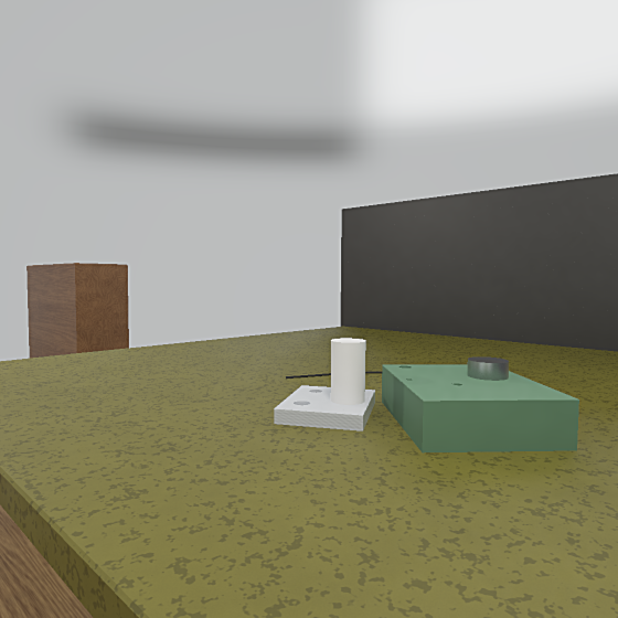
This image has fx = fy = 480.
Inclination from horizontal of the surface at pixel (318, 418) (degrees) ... 90
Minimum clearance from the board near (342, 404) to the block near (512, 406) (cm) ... 0.9
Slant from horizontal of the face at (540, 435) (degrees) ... 90
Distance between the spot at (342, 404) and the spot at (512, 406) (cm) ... 16.8
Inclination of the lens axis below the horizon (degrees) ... 3
